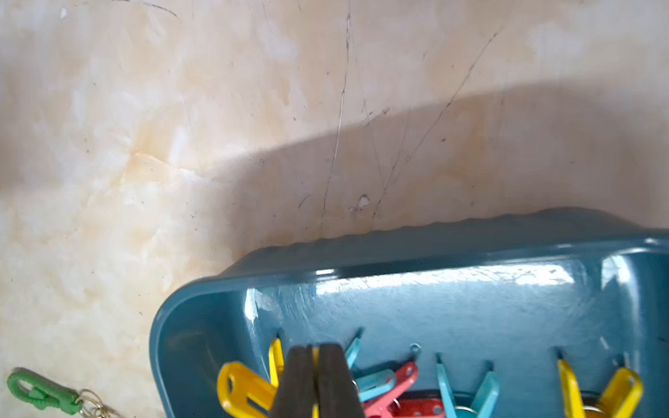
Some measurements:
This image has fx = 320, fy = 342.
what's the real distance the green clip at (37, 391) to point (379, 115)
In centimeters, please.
My estimate is 40.2 cm.
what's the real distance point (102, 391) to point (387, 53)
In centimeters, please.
My estimate is 34.8 cm.
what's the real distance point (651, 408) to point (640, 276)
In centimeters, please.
My estimate is 6.4 cm.
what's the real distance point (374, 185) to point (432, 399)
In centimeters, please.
My estimate is 12.5 cm.
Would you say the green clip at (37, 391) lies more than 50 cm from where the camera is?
No
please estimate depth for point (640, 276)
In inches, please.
Depth: 6.3 in.
